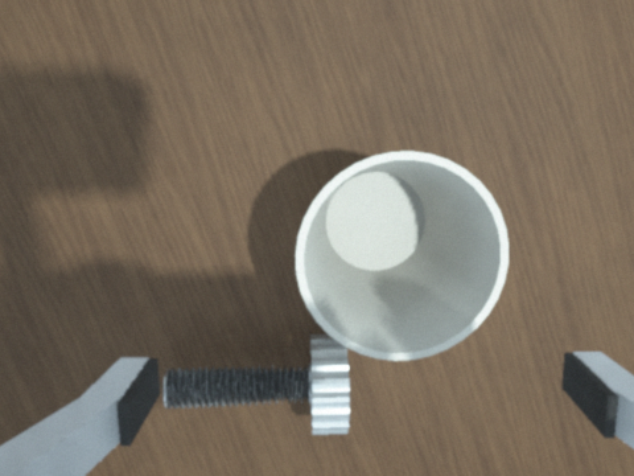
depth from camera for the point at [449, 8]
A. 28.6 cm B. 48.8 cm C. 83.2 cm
A.
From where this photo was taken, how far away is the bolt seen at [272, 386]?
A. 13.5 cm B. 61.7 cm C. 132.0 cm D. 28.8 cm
D.
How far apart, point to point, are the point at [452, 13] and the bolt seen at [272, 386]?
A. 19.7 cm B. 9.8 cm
A.
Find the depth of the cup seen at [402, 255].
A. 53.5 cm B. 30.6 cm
B.
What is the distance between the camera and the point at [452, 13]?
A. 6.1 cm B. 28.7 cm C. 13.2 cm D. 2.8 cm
B.
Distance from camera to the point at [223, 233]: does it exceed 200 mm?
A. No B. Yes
B.
